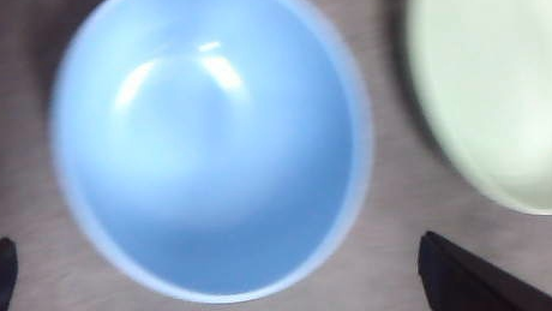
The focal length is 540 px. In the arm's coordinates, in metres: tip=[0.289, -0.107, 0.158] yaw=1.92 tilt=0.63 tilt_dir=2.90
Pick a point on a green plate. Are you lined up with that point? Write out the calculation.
Green plate: at (501, 10)
Spot straight below the gripper: (124, 230)
Gap right in the picture ≈ 0.248 m
Gap up in the picture ≈ 0.134 m
Picture right, in the arm's axes = (cos(yaw), sin(yaw)) = (cos(1.92), sin(1.92)) = (-0.342, 0.940)
Picture up, in the arm's axes = (-sin(yaw), cos(yaw)) = (-0.940, -0.342)
Move = gap right * picture right + gap up * picture up = 0.248 * (-0.342, 0.940) + 0.134 * (-0.940, -0.342) = (-0.211, 0.187) m
New position = tip + move = (0.289, -0.107) + (-0.211, 0.187) = (0.078, 0.080) m
Length of the move = sqrt((-0.211)^2 + 0.187^2) = 0.282 m
Lined up (within 0.02 m)? 0.282 >= 0.02, so no
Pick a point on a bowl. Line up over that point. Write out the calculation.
Bowl: at (213, 125)
Spot straight below the gripper: (124, 230)
Gap right in the picture ≈ 0.049 m
Gap up in the picture ≈ 0.050 m
Picture right, in the arm's axes = (cos(yaw), sin(yaw)) = (cos(1.92), sin(1.92)) = (-0.342, 0.940)
Picture up, in the arm's axes = (-sin(yaw), cos(yaw)) = (-0.940, -0.342)
Move = gap right * picture right + gap up * picture up = 0.049 * (-0.342, 0.940) + 0.050 * (-0.940, -0.342) = (-0.064, 0.029) m
New position = tip + move = (0.289, -0.107) + (-0.064, 0.029) = (0.225, -0.078) m
Length of the move = sqrt((-0.064)^2 + 0.029^2) = 0.070 m
Lined up already (within 0.02 m)? 0.070 >= 0.02, so no
